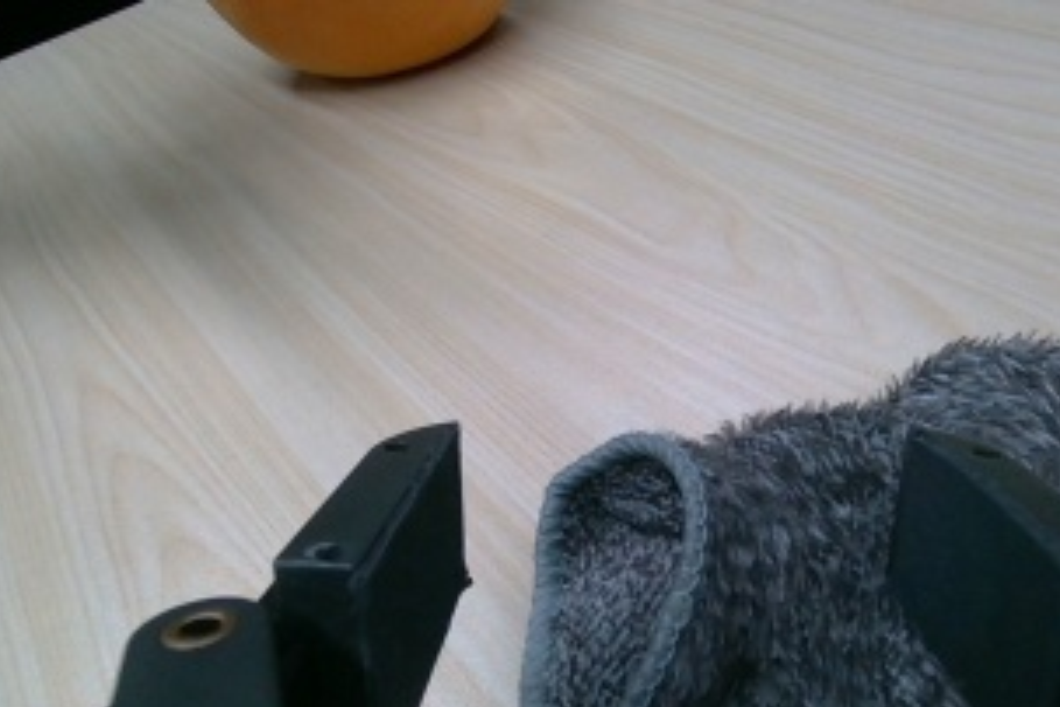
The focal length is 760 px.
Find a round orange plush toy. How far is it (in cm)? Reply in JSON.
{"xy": [344, 40], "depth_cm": 31.5}
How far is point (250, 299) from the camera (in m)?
0.254
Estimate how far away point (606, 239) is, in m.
0.242
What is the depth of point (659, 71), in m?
0.310
